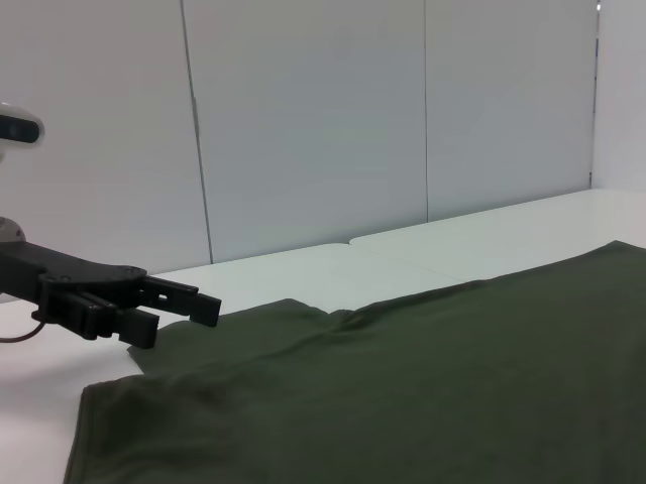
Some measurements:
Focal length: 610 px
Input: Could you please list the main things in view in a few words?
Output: Dark green cloth, black gripper, white tabletop, pale wall panels
Input: Tell which is farther away: the point at column 467, row 146 or the point at column 424, row 383.
Output: The point at column 467, row 146
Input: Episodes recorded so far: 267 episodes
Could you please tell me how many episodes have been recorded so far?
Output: 267 episodes
Input: So how far is the point at column 424, row 383 from the point at column 467, row 146 (centimetres)?
Output: About 67.6 centimeters
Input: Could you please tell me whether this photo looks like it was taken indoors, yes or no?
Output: Yes, it does.
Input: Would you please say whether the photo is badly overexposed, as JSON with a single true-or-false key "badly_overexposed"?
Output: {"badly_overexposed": false}
Input: Which sits further from the lens, the point at column 615, row 203 or the point at column 601, row 373?
Output: The point at column 615, row 203
